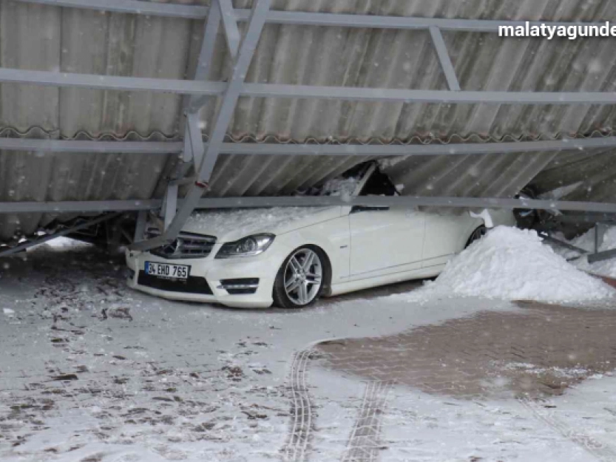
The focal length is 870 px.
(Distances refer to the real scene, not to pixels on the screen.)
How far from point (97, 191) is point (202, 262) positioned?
1171 mm

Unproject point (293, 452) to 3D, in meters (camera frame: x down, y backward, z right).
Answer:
(1.17, -4.55, -0.08)

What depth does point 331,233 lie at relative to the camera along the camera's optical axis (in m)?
8.65

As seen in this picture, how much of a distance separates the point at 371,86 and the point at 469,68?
94 cm

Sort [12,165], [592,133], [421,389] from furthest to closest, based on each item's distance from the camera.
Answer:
[592,133]
[12,165]
[421,389]

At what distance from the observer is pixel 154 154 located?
7588 millimetres

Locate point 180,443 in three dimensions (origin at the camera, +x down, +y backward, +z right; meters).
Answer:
(1.14, -4.64, -0.68)

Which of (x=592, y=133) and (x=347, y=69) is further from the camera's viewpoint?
(x=592, y=133)

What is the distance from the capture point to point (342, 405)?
215 inches

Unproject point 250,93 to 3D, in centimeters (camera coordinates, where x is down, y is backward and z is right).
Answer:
(-103, -648, -43)

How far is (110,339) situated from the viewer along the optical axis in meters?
6.97

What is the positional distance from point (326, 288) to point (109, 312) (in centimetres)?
217

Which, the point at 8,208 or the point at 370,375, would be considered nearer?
the point at 370,375

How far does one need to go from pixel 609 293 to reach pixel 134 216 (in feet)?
17.4

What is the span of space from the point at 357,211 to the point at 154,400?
4.07 metres

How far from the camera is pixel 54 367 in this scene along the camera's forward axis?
6.07 metres

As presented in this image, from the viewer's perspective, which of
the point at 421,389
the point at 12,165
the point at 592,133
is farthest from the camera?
the point at 592,133

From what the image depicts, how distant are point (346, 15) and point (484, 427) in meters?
3.37

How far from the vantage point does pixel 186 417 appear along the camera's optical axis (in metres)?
5.10

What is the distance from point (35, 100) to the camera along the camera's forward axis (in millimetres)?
6635

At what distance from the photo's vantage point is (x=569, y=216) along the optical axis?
10715 millimetres

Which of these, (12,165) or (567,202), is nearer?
(12,165)

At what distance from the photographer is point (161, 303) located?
838cm
